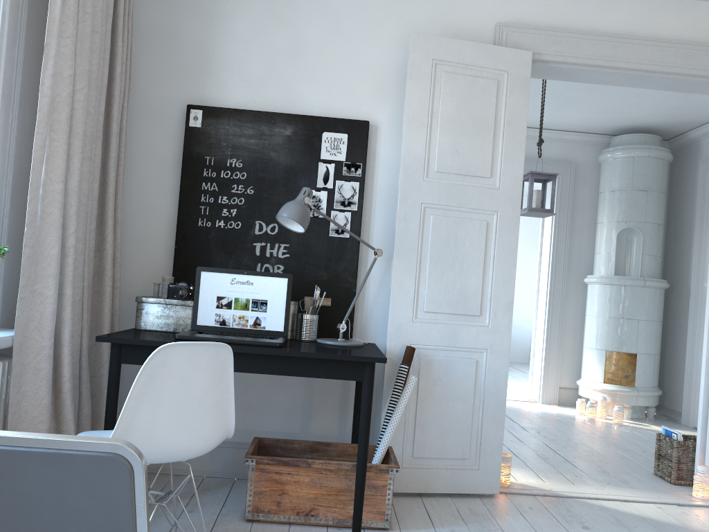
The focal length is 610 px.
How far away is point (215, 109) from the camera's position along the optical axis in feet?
10.4

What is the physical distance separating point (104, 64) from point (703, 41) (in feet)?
10.2

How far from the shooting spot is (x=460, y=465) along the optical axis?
10.4ft

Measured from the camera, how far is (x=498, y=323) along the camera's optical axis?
320 cm

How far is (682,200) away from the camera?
618 cm

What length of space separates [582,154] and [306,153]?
4.20 metres

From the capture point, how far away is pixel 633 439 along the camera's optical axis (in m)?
4.93

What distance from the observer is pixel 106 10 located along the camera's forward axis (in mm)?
2828

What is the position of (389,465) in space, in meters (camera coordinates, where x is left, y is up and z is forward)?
(-0.15, -0.81, 2.64)

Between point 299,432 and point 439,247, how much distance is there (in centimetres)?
121

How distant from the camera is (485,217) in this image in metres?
3.19

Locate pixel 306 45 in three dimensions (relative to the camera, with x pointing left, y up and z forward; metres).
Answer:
(0.26, 1.23, 3.26)

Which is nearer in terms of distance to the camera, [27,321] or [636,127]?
[27,321]

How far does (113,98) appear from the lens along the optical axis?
9.53ft

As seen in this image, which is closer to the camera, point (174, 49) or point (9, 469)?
point (9, 469)

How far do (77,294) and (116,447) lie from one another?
2011mm

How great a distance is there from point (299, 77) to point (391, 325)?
4.57 feet

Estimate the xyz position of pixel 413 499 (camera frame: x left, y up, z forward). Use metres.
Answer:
(-0.29, -1.11, 3.07)

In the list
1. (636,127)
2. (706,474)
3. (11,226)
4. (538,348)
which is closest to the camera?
(11,226)

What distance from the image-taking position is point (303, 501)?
2.63 m

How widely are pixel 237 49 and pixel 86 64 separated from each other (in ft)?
3.02

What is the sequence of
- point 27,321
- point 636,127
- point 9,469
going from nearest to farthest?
point 9,469 < point 27,321 < point 636,127

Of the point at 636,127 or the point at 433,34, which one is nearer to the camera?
the point at 433,34
